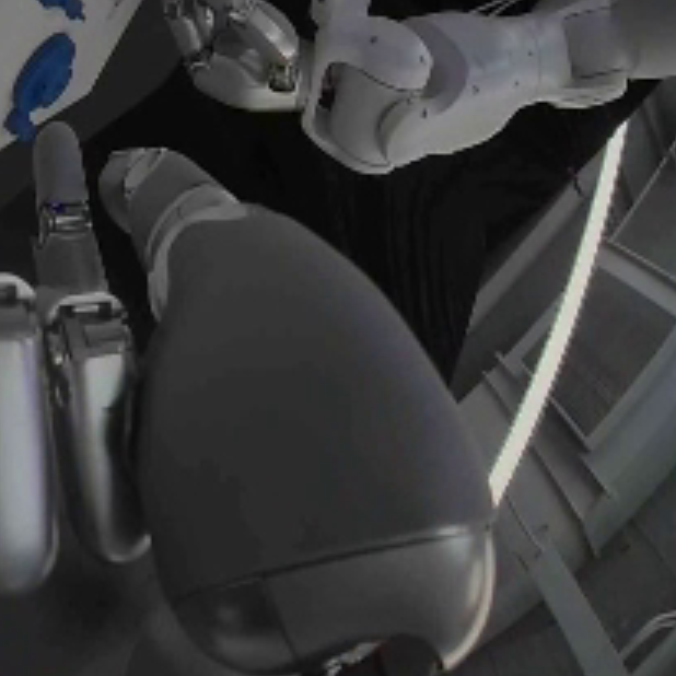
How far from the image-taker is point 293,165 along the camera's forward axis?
3.737ft

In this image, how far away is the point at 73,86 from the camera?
325mm

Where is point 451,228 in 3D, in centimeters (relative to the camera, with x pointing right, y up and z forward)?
(46.5, 33.4, 179.2)

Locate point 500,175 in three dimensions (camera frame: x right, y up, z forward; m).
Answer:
(0.639, 0.457, 1.648)

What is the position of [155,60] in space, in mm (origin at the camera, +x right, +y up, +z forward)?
(-242, 316, 533)

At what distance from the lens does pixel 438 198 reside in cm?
166.8

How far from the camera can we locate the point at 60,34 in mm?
225

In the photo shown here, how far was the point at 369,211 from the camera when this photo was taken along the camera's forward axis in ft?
4.554

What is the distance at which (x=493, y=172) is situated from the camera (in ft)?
5.356

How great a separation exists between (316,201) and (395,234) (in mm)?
399

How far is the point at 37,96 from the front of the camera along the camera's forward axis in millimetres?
235

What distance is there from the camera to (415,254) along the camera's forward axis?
1.622 metres

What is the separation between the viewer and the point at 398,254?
153.2 cm
